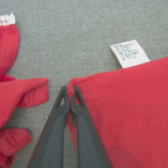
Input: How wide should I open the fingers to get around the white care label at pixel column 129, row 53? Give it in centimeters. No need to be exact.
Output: About 3 cm.
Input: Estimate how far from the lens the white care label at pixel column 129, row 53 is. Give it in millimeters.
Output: It's 118 mm away.
